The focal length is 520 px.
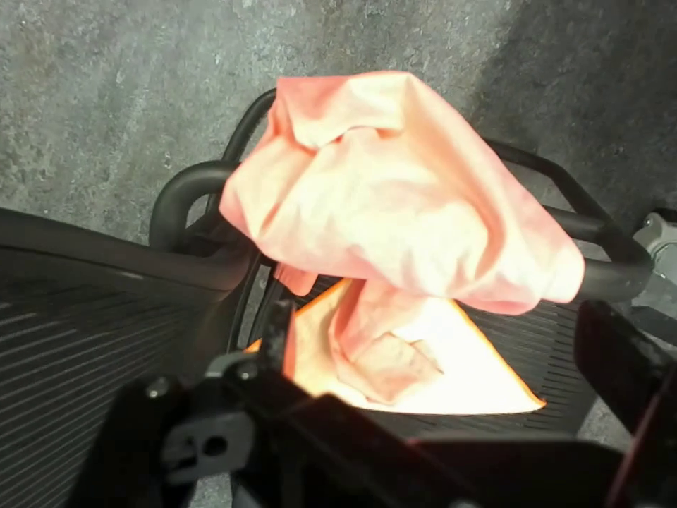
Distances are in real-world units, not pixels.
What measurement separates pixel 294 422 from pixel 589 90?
984mm

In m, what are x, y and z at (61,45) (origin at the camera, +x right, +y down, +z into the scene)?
(-0.562, -0.423, 1.041)

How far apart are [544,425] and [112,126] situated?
0.981 m

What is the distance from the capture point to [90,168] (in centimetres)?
111.9

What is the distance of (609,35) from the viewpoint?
88.0 centimetres

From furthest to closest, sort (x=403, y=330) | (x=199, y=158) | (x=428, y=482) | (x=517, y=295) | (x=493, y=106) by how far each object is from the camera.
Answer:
1. (x=199, y=158)
2. (x=493, y=106)
3. (x=403, y=330)
4. (x=517, y=295)
5. (x=428, y=482)

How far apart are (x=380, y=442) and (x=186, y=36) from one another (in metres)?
1.073

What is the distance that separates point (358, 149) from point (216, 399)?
26.1cm

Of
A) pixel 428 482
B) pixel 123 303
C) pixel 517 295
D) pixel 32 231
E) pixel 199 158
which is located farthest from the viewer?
pixel 199 158

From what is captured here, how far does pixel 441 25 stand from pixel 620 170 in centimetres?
41.5

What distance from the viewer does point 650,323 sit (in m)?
1.041

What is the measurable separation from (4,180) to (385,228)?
1128 mm

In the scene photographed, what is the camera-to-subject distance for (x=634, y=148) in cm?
93.0

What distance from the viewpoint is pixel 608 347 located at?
0.460 ft

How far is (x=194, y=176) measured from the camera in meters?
0.361

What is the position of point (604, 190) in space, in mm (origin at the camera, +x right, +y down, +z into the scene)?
(488, -116, 959)

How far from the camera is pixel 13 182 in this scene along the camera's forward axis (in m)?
1.148

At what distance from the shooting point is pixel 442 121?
0.363m

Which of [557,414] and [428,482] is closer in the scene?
[428,482]

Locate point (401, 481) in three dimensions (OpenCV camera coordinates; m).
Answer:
(0.009, 0.033, 0.076)

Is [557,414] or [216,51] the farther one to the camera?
[216,51]

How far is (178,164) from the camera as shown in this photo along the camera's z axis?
1095mm

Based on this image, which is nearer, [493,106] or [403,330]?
[403,330]
